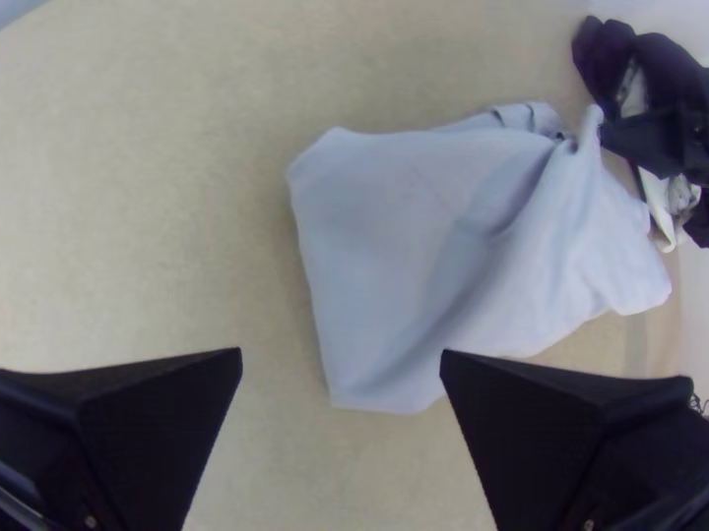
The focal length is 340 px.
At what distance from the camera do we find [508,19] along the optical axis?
10.48 inches

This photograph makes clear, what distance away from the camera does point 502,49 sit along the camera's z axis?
0.842ft

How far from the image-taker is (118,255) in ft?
0.520

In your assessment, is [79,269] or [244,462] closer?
[79,269]

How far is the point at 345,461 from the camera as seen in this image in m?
0.200

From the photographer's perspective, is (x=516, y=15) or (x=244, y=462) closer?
(x=244, y=462)

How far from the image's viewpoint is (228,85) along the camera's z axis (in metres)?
0.180

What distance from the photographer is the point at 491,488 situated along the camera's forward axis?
0.070 meters

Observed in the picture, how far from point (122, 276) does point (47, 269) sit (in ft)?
0.183

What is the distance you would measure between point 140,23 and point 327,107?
156 millimetres

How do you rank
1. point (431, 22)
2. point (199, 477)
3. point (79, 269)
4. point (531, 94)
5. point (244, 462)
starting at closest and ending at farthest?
point (199, 477)
point (79, 269)
point (244, 462)
point (431, 22)
point (531, 94)

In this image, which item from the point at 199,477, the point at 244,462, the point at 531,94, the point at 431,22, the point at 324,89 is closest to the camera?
the point at 199,477

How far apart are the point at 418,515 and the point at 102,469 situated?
267mm

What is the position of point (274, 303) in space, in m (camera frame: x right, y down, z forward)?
(-0.045, 0.021, 0.188)

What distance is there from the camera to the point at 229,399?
0.315 ft

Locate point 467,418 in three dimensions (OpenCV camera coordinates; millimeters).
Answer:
(33, 45, 89)

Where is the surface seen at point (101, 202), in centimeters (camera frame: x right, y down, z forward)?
(-14.6, -3.8, 15.5)

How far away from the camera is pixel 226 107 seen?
0.590 feet

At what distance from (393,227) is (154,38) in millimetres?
205

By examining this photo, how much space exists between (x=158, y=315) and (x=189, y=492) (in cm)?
12.4

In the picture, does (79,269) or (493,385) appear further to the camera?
(79,269)

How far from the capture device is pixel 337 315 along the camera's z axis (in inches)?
5.93

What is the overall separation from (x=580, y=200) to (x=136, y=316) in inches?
9.57
